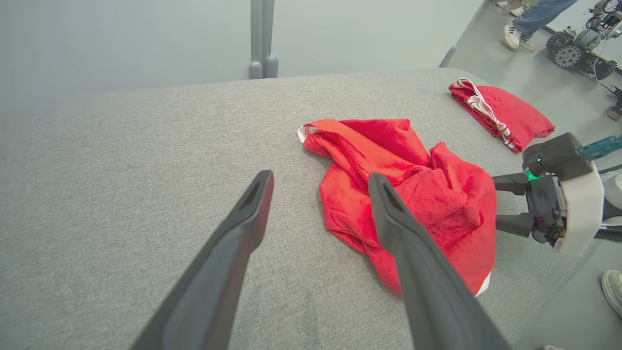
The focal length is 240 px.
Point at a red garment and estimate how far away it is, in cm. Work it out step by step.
Location: (512, 120)
Edges: (458, 79), (533, 136)
Size in pixels = √((533 − 458)² + (136 − 79)²) = 94 px
Physical size ≈ 17.3 cm
Distance = focal length × physical size ÷ size in pixels = 240 × 17.3 ÷ 94 = 44.2 cm
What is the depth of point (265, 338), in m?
0.186
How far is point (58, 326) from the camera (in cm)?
16.2
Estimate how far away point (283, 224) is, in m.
0.240
